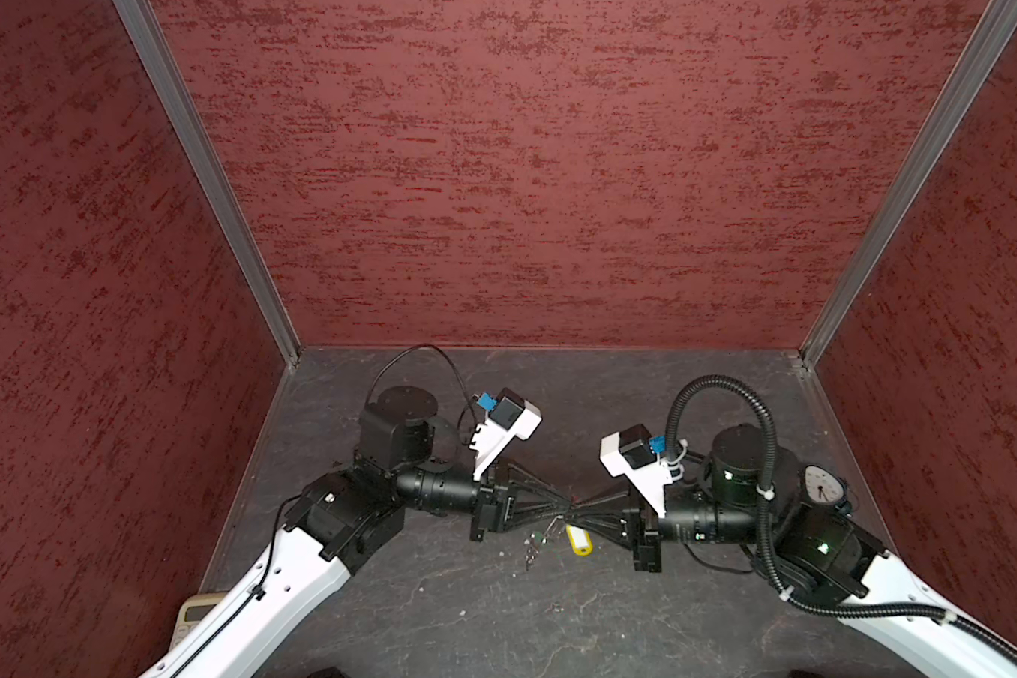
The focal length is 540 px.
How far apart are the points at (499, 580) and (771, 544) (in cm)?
52.3
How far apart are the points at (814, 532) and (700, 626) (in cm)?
43.6
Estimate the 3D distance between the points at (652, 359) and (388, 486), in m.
0.850
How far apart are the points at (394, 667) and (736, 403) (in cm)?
82.8
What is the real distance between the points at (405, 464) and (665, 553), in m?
0.579
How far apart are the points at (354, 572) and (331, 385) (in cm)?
75.0
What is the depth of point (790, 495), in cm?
49.5
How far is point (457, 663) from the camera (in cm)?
81.8
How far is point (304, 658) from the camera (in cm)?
82.2
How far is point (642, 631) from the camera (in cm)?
85.0
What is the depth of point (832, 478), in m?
0.975
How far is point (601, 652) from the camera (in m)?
0.832
